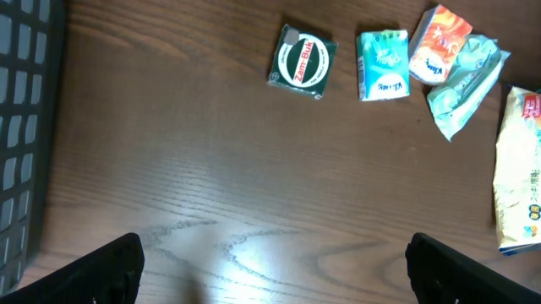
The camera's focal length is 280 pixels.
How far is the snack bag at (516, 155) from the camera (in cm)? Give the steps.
Physical size: about 22.7 cm
Edges: (516, 88), (516, 252)
Size in the image = 252 - 88 = 164 px
Distance = focal length * physical size / size in the image = 280 * 22.7 / 164 = 38.8 cm
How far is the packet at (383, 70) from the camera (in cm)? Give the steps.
Physical size: about 7.3 cm
Edges: (382, 31), (384, 99)
Size in the image = sqrt((384 - 382)^2 + (99 - 31)^2) = 68 px
Distance = focal length * physical size / size in the image = 280 * 7.3 / 68 = 30.1 cm
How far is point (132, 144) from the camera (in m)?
0.31
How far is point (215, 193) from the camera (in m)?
0.33
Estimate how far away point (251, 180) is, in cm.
33.0
